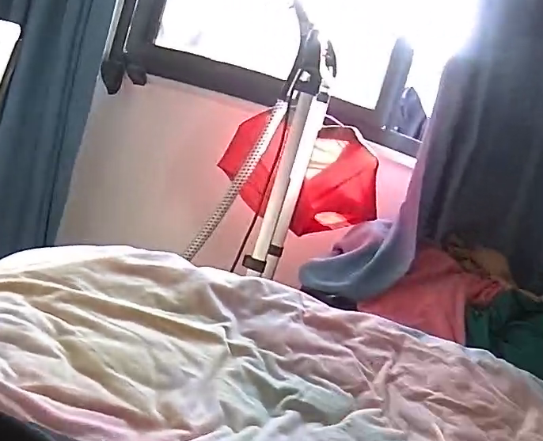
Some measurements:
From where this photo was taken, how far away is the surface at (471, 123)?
1.601 metres.
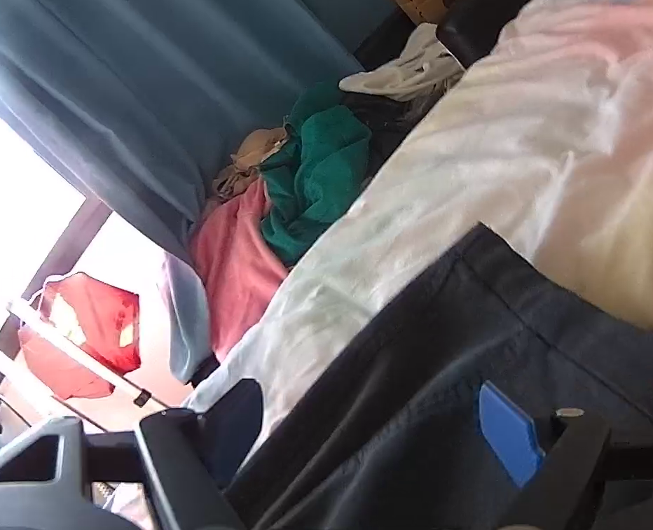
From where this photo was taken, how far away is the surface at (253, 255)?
1.115 metres.
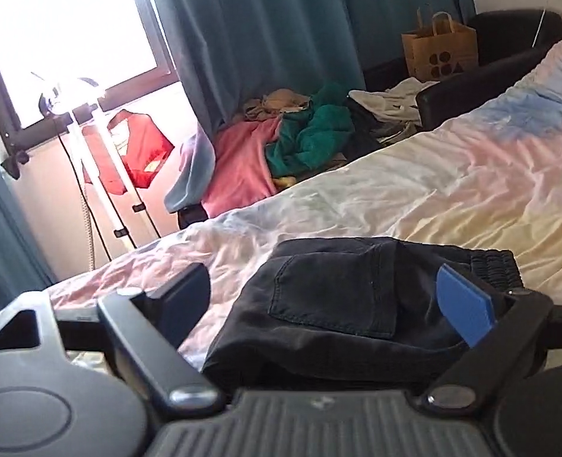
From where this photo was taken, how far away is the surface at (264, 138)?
1.561 metres.
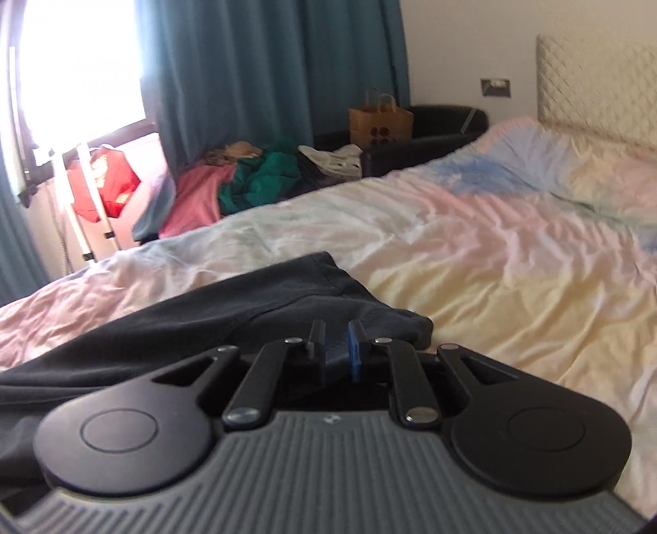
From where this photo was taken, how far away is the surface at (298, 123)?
1.443 metres.
